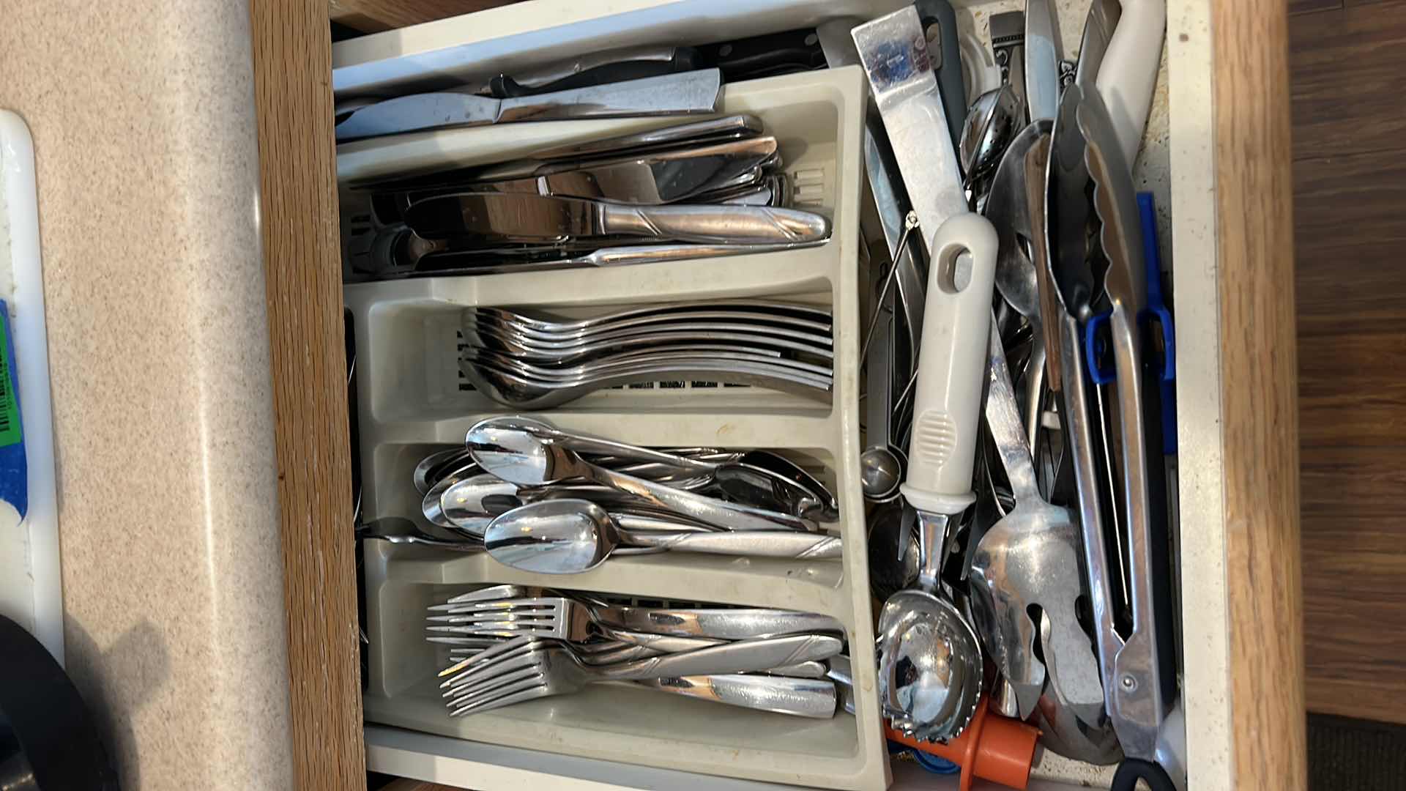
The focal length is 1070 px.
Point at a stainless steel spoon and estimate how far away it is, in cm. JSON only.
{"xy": [605, 531], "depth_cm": 49.4}
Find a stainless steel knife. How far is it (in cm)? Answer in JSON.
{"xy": [608, 218], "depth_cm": 49.4}
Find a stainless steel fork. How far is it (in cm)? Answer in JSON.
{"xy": [623, 617], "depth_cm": 51.1}
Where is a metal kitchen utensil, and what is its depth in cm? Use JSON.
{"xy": [938, 496], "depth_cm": 42.0}
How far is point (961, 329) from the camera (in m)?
0.416
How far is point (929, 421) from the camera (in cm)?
42.0
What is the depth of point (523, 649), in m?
0.503
